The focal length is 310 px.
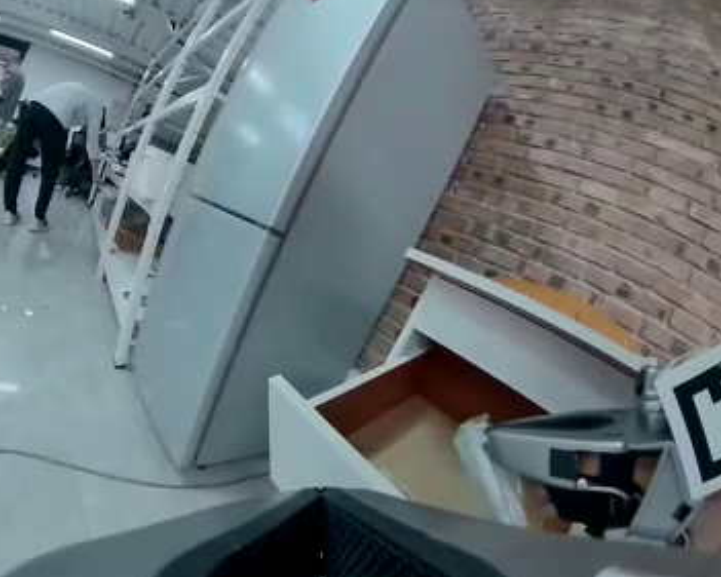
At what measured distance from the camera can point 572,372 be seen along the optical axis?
0.991 feet

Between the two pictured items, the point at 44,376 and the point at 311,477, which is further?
the point at 44,376

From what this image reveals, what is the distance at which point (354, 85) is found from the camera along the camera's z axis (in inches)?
23.25

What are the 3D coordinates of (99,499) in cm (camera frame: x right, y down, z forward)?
(-57.8, 45.7, 44.4)

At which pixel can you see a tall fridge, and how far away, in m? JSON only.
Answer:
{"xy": [286, 210], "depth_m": 0.588}

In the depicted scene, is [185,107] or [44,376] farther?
[185,107]

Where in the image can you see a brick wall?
[699, 150]

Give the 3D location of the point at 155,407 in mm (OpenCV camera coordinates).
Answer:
(-602, 337, 745)

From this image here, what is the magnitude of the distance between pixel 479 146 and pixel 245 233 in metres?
0.86

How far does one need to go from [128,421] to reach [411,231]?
1.03 meters

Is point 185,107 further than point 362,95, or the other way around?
point 185,107

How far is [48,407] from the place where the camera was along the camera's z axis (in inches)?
22.44

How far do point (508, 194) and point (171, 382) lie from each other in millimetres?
1130

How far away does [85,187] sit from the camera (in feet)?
11.47

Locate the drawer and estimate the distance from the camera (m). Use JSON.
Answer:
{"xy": [401, 426], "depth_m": 0.433}

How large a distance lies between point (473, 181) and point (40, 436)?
147.8 centimetres

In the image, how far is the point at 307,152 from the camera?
1.869 ft

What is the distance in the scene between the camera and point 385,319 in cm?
108.5

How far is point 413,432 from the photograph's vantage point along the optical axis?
42.8 centimetres

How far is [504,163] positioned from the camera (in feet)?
3.19
